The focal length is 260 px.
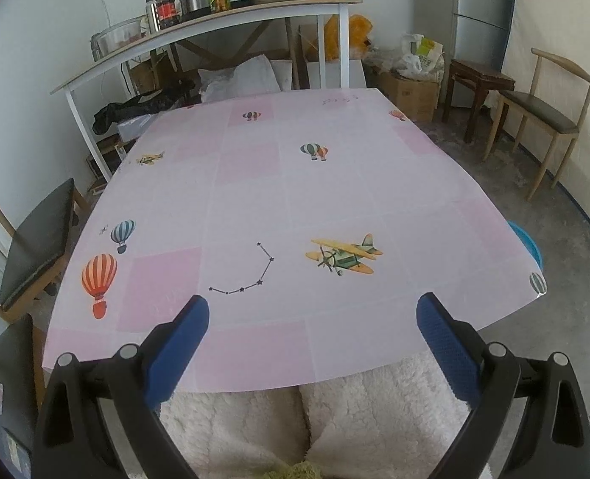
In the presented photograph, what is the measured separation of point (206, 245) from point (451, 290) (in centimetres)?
25.2

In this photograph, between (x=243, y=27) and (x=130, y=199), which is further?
(x=243, y=27)

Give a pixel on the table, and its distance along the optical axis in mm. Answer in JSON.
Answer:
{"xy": [295, 194], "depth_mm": 314}

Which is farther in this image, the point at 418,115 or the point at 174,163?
the point at 418,115

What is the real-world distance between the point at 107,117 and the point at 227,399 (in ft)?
4.031

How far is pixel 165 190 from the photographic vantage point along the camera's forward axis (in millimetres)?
356

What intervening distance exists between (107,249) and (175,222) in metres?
0.113

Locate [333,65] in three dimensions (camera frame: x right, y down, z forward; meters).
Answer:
(0.224, -1.095, 1.364)

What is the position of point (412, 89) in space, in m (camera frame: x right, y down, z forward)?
(0.667, -0.865, 1.217)

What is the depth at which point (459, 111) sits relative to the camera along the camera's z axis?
57.10 inches

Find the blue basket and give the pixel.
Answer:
(527, 243)

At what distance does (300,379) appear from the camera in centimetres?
17.7

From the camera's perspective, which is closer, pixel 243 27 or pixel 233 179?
pixel 233 179

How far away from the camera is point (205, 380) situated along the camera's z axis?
0.180 metres

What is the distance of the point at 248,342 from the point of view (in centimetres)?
20.1

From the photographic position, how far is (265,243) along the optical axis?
268 millimetres

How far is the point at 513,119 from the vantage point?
1098mm

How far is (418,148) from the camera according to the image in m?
0.361

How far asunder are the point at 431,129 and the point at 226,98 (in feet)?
3.852
